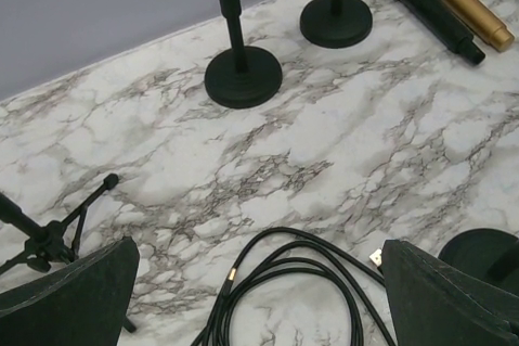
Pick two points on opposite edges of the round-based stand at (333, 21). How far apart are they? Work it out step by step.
Physical span ≈ 10.6 cm
Opposite edges: (300, 21), (372, 21)
Span in the image = 372 - 300 = 72 px
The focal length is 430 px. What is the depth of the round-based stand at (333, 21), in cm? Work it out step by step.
Distance = focal length · physical span / span in the image = 430 · 10.6 / 72 = 63.3 cm
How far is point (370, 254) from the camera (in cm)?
46.3
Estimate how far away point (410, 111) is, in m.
0.557
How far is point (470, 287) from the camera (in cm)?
9.7
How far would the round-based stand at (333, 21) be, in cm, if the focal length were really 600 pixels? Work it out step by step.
Distance = focal length · physical span / span in the image = 600 · 10.6 / 72 = 88.3 cm
